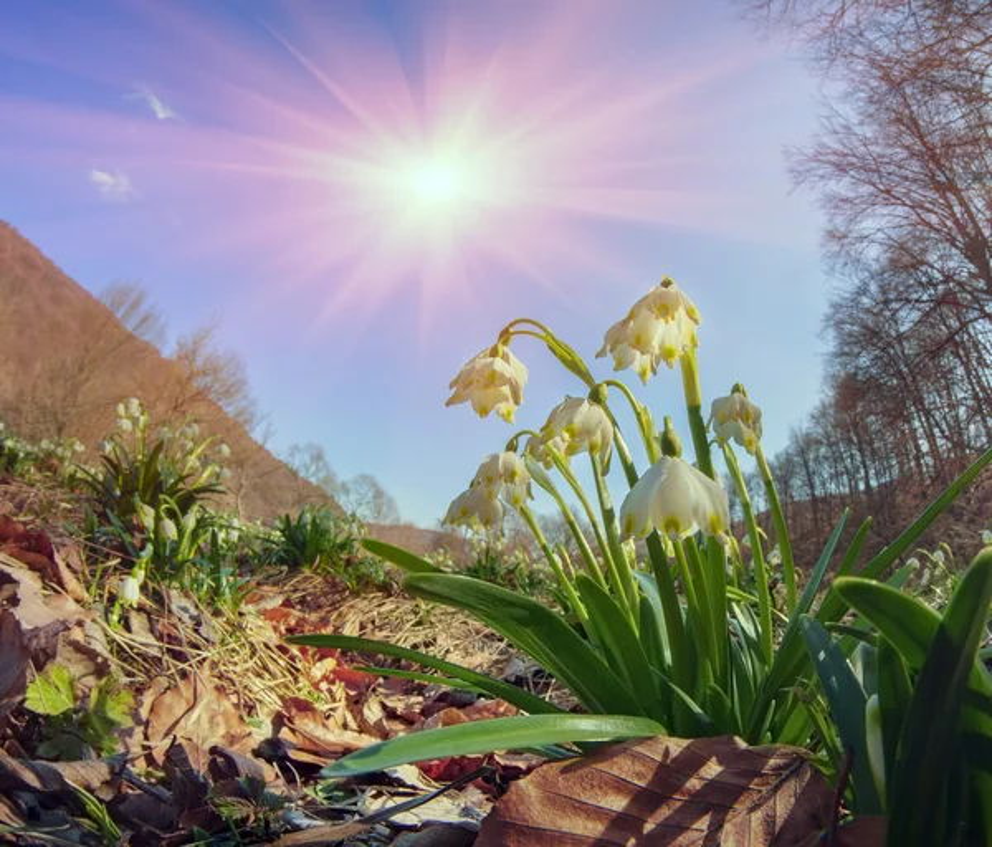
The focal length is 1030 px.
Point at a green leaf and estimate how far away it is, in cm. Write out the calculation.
Pixel: (490, 738)
Endpoints: (321, 771), (662, 728)
Apparent size = √((662 − 321)² + (771 − 728)²) = 344 px
Actual size ≈ 10.5 cm
Distance from the camera = focal length × actual size ÷ apparent size = 1030 × 10.5 ÷ 344 = 31.4 cm
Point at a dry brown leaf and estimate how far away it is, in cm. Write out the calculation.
Pixel: (197, 718)
Endpoints: (149, 712), (250, 730)
Apparent size = √((250 − 149)² + (730 − 712)²) = 103 px
Actual size ≈ 4.9 cm
Distance from the camera = focal length × actual size ÷ apparent size = 1030 × 4.9 ÷ 103 = 49.0 cm
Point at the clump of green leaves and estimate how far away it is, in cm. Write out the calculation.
Pixel: (152, 467)
Endpoints: (85, 475), (220, 460)
Apparent size = √((220 − 85)² + (475 − 460)²) = 136 px
Actual size ≈ 13.6 cm
Distance from the camera = focal length × actual size ÷ apparent size = 1030 × 13.6 ÷ 136 = 103.0 cm
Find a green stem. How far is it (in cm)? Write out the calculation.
Pixel: (754, 555)
Endpoints: (728, 444), (769, 665)
Apparent size = √((769 − 728)² + (665 − 444)²) = 225 px
Actual size ≈ 9.2 cm
Distance from the camera = focal length × actual size ÷ apparent size = 1030 × 9.2 ÷ 225 = 42.1 cm
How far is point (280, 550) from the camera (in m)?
1.032
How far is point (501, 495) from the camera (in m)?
0.450
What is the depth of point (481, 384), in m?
0.422
